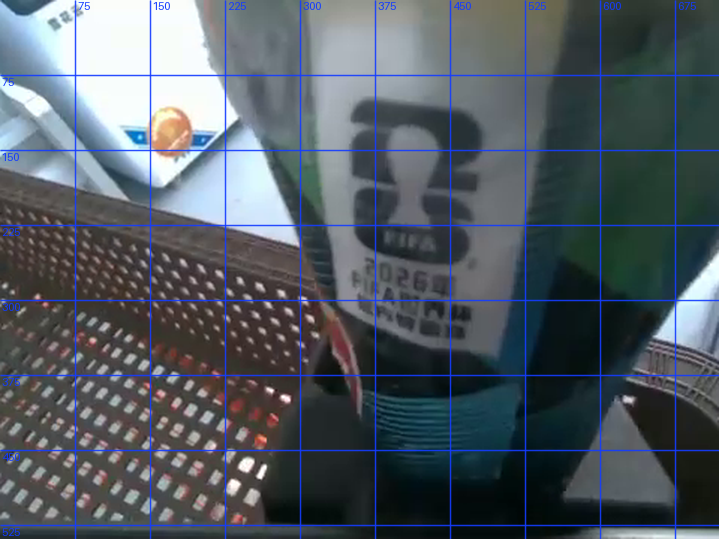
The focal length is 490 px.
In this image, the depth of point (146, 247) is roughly 10.1 inches.
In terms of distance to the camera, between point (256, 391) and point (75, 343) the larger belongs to point (75, 343).
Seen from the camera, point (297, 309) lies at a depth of 8.8 inches.
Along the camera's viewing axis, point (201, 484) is 9.9 inches out.
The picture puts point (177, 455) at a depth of 10.4 inches.
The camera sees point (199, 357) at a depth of 11.5 inches.
